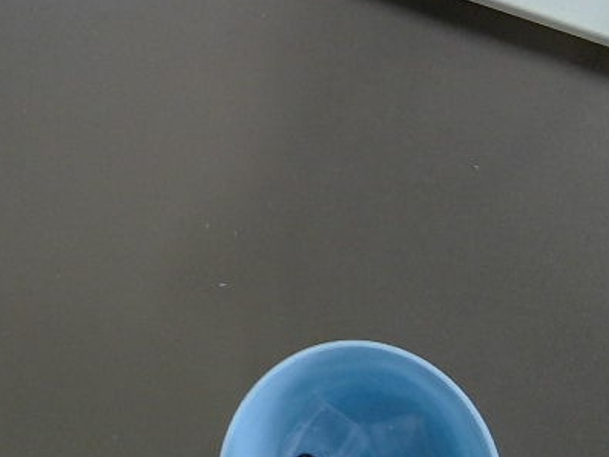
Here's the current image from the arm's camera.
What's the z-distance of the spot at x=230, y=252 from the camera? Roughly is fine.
Maybe 31 centimetres.
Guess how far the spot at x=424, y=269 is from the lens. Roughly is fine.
Looks like 29 centimetres.
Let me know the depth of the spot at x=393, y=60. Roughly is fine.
Its depth is about 32 centimetres.
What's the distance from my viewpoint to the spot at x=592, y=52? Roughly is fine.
About 31 centimetres from the camera.
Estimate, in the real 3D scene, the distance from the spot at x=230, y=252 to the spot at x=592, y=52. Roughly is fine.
Looks like 18 centimetres.
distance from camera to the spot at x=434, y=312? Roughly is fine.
Roughly 29 centimetres.
